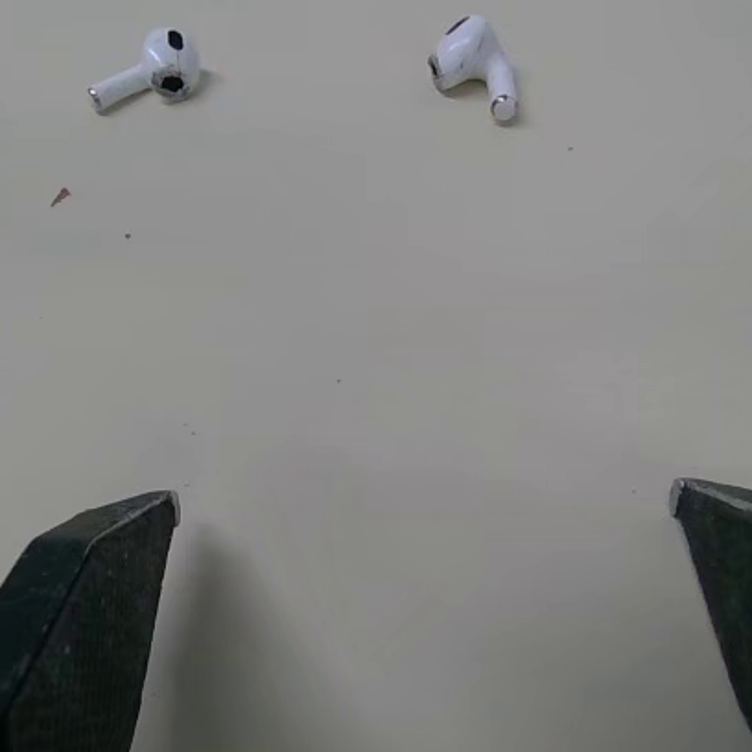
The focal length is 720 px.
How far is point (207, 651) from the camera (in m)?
0.11
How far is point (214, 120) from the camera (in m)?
0.18
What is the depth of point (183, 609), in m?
0.11
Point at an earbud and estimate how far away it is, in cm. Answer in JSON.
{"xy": [467, 56], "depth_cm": 16.1}
